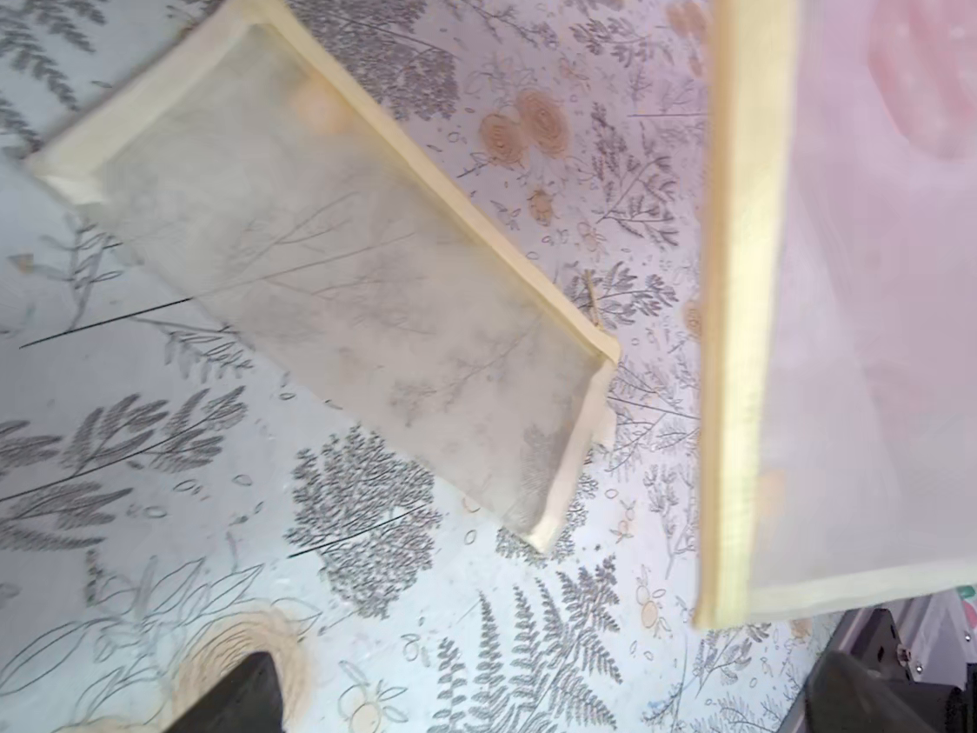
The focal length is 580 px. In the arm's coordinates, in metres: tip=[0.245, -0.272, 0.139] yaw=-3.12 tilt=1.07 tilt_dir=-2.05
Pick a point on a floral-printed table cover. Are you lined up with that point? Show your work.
Floral-printed table cover: at (56, 505)
Going straight down, the gripper lands at: (283, 646)
Gap right in the picture ~ -0.066 m
Gap up in the picture ~ 0.034 m
Picture right, in the arm's axes = (cos(yaw), sin(yaw)) = (cos(-3.12), sin(-3.12)) = (-1.000, -0.022)
Picture up, in the arm's axes = (-sin(yaw), cos(yaw)) = (0.022, -1.000)
Move = gap right * picture right + gap up * picture up = -0.066 * (-1.000, -0.022) + 0.034 * (0.022, -1.000) = (0.067, -0.033) m
New position = tip + move = (0.245, -0.272) + (0.067, -0.033) = (0.312, -0.305) m
Distance to move = sqrt(0.067**2 + (-0.033)**2) = 0.075 m
Lined up (within 0.02 m)? 0.075 >= 0.02, so no
